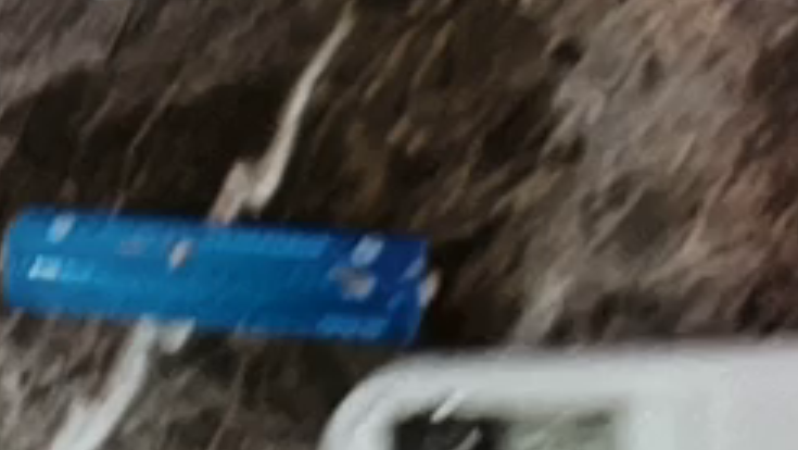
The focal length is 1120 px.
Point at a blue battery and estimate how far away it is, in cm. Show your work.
Location: (330, 285)
Opposite edges: (3, 259), (422, 292)
Span in pixels = sqrt((422 - 3)^2 + (292 - 259)^2) = 420 px
Real span ≈ 4.2 cm
Distance = focal length * real span / span in pixels = 1120 * 4.2 / 420 = 11.2 cm
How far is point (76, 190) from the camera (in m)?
0.12
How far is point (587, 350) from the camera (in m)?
0.11
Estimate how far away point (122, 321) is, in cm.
11.4
